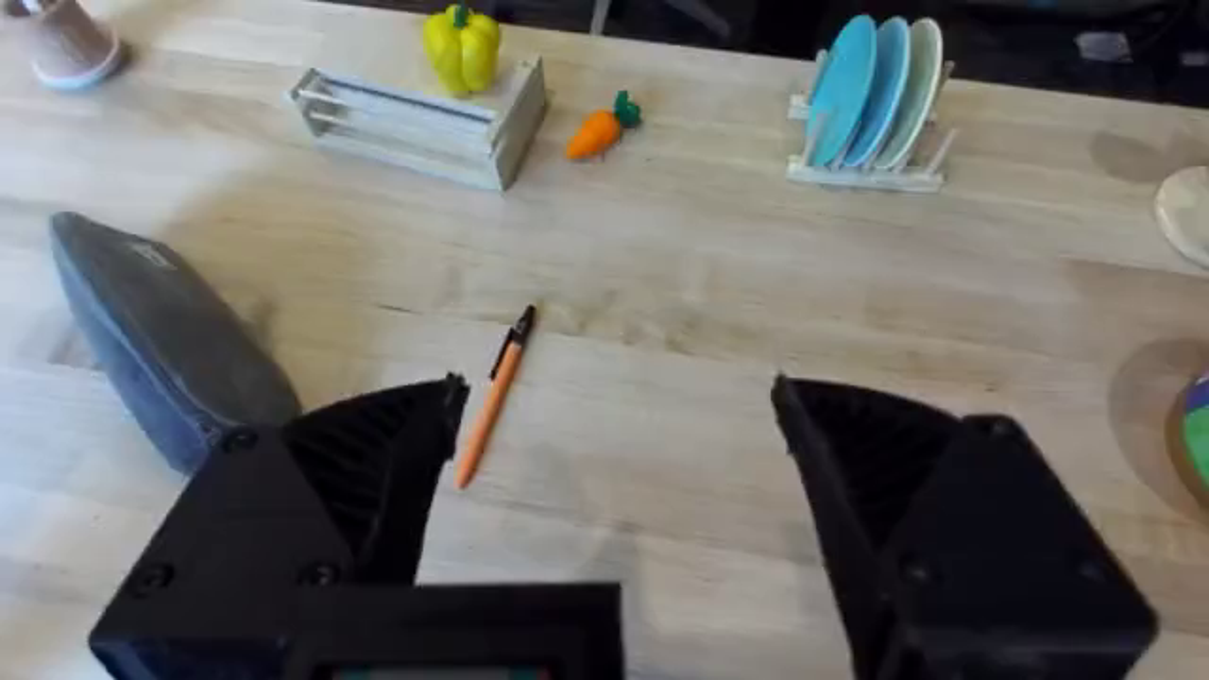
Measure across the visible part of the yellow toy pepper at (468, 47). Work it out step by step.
Physical size ≈ 5.6 cm
Endpoints: (433, 65), (499, 32)
Apparent size = √((499 - 433)² + (65 - 32)²) = 74 px
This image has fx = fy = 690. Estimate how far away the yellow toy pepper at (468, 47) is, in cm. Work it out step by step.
Depth = focal length · physical size / apparent size = 690 · 5.6 / 74 = 52.2 cm
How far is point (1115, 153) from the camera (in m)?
0.600
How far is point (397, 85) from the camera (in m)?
0.567
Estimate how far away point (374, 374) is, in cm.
52.5
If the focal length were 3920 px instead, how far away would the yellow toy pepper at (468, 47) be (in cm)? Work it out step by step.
Depth = focal length · physical size / apparent size = 3920 · 5.6 / 74 = 296.6 cm
